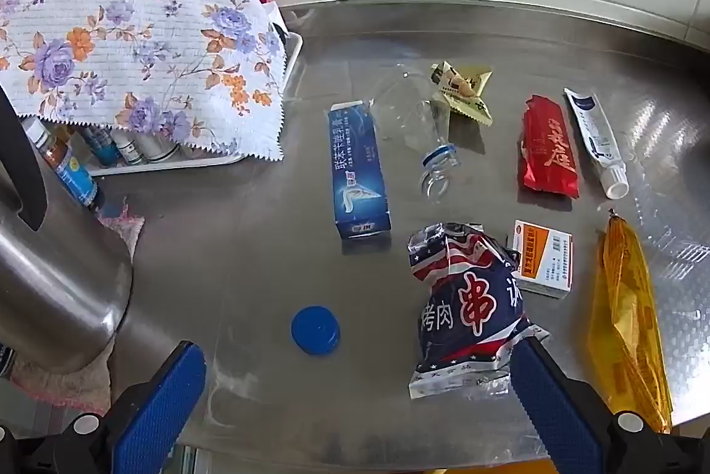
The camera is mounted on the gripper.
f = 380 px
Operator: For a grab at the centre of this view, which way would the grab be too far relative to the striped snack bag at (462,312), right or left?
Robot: left
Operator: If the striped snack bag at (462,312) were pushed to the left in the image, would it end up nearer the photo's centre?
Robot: yes
